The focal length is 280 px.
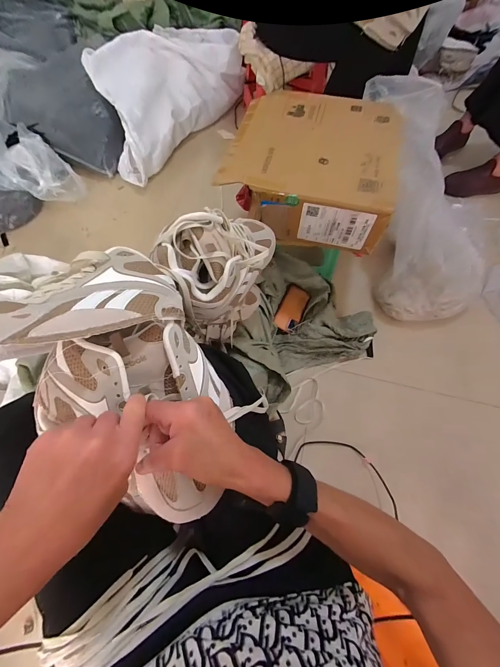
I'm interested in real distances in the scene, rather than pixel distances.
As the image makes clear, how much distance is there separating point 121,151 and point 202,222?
38.97 inches

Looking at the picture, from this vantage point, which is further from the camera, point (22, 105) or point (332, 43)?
point (22, 105)

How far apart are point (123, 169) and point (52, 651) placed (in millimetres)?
1275

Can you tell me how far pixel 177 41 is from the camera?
41.95 inches

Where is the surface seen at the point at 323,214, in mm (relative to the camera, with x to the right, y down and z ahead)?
(159, -256, 598)

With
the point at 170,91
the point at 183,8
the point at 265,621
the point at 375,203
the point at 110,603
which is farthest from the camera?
the point at 183,8

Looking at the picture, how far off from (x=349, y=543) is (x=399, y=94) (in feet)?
3.164

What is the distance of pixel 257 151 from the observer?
62.3 centimetres

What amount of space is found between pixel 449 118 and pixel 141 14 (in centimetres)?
155.9

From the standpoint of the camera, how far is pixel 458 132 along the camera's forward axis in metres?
1.110

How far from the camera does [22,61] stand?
43.70 inches

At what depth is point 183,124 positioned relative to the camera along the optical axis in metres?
1.104

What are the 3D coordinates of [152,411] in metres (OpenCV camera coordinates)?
(-0.087, 0.070, 0.248)

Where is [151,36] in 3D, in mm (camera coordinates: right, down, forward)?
(-364, -1101, 1026)

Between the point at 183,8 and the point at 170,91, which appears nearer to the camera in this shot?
the point at 170,91

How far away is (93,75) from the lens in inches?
39.58

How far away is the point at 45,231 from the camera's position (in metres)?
1.018

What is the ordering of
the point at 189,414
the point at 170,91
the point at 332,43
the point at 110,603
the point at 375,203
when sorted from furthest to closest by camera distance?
the point at 170,91
the point at 332,43
the point at 375,203
the point at 110,603
the point at 189,414

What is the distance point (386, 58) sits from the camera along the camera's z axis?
0.843 metres

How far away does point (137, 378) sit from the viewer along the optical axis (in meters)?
0.283

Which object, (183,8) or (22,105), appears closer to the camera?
(22,105)

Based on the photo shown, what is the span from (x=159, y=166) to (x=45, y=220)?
47.0cm

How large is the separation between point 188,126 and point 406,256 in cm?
99.8
